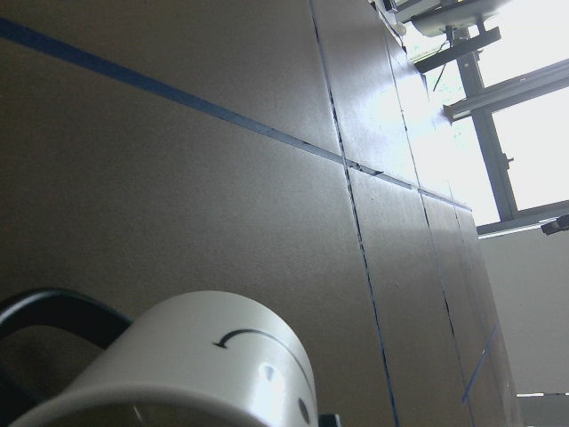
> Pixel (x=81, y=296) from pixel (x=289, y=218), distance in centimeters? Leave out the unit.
22.2
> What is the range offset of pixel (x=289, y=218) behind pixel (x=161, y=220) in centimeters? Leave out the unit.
12.4
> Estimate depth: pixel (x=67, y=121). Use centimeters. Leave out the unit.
20.2
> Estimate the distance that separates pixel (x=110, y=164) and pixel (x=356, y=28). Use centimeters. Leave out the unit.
60.6
